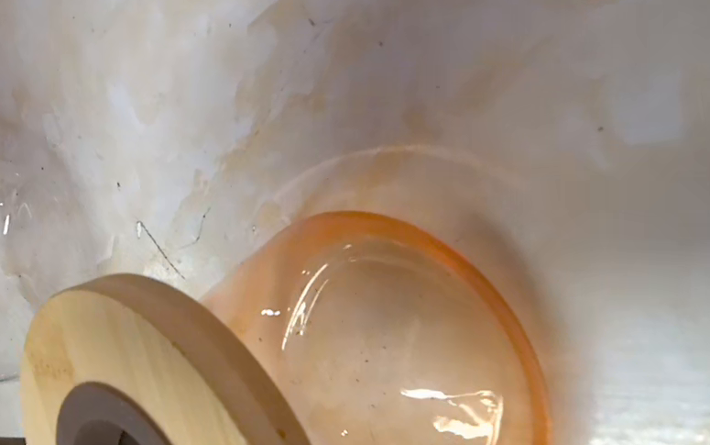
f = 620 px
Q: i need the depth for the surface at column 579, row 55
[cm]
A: ~15.7 centimetres
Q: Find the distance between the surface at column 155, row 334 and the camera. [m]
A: ~0.104 metres
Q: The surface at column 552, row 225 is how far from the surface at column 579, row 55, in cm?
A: ~3.6 centimetres
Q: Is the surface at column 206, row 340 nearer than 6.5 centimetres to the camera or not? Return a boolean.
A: false
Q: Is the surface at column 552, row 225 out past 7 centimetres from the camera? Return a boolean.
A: true
